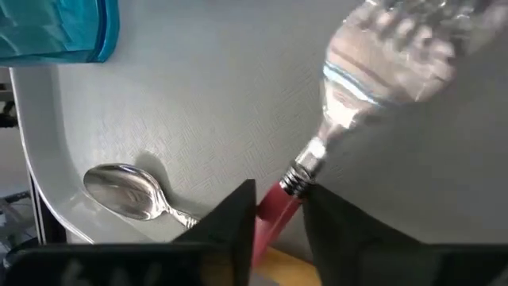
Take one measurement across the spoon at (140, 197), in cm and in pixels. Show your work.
Physical size: about 3.2 cm
Edges: (133, 219), (149, 174)
Size in the image = sqrt((149 - 133)^2 + (219 - 174)^2) = 48 px
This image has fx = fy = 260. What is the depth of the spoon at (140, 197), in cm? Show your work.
Depth = focal length * physical size / size in the image = 260 * 3.2 / 48 = 17.3 cm
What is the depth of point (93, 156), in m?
0.211
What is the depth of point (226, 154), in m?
0.136
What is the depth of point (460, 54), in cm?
7.1
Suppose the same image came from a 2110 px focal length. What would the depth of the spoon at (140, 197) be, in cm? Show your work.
Depth = focal length * physical size / size in the image = 2110 * 3.2 / 48 = 140.7 cm
